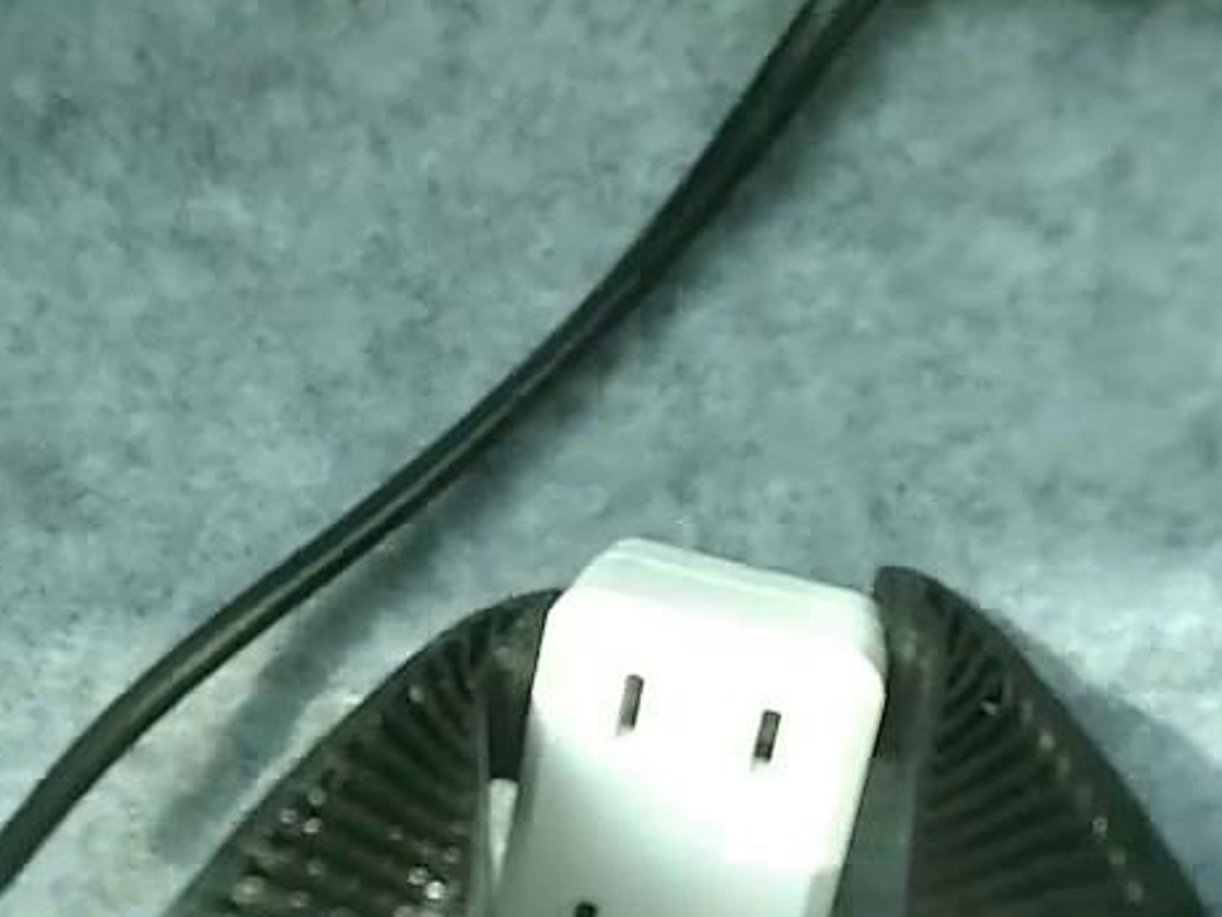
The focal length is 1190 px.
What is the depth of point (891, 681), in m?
0.111
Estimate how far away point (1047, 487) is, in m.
0.113
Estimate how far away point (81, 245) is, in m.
0.123
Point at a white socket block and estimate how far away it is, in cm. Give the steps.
Position in the image: (710, 689)
Edge pixels: (521, 778), (852, 831)
Apparent span = sqrt((852 - 521)^2 + (831 - 778)^2) = 335 px
Physical span: about 2.9 cm
Distance from the camera = focal length * physical span / apparent span = 1190 * 2.9 / 335 = 10.3 cm
